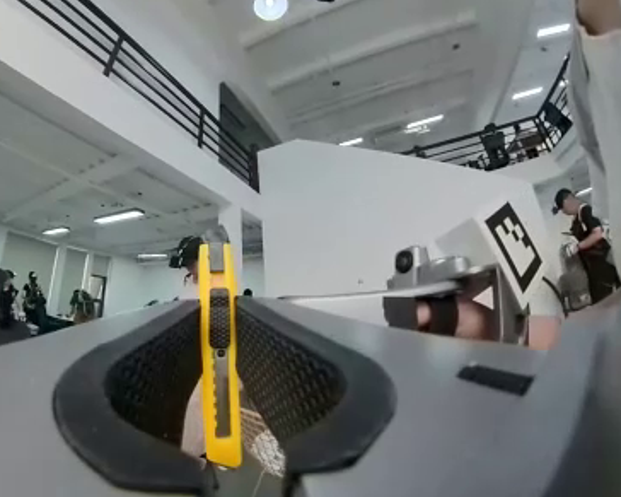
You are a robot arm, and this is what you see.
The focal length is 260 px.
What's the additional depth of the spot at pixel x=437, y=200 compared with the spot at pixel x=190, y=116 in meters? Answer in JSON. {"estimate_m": 0.75}
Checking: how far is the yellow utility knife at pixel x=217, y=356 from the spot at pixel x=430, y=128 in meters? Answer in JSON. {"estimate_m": 8.24}
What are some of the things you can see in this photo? Yellow utility knife, gripper jaws, square marker, people, railings, ceiling lights
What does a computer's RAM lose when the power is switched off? The data stored in it
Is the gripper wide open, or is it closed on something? Closed on something
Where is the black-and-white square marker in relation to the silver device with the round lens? The square marker is to the right of the silver device with the lens.
